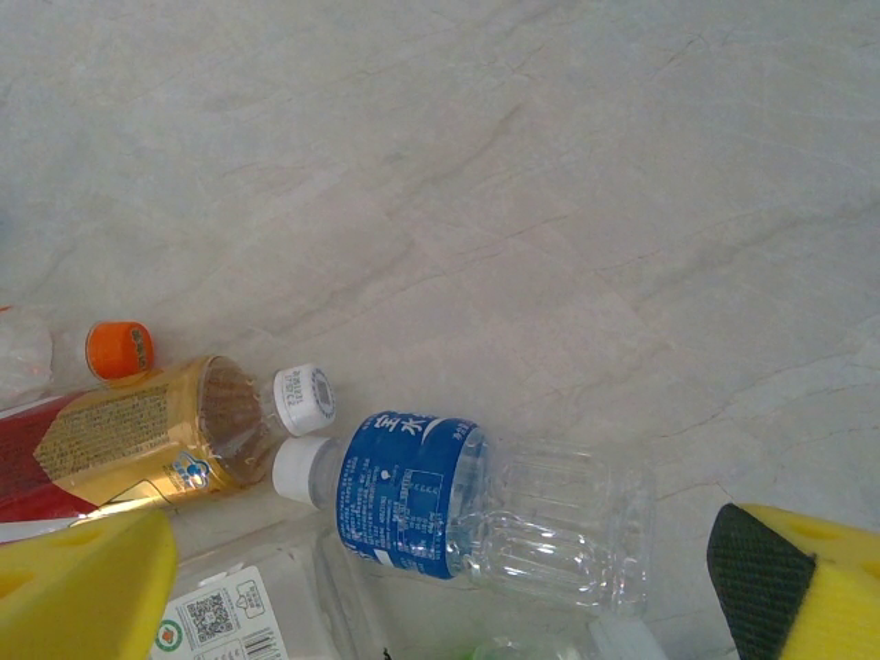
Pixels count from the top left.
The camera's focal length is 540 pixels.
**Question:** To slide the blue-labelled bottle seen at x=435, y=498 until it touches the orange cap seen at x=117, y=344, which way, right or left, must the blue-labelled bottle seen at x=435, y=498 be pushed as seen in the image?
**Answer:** Left.

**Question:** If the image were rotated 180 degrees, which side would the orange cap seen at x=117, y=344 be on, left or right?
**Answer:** Right.

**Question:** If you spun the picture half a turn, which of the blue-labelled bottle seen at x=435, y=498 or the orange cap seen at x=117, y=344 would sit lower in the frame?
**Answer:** The orange cap.

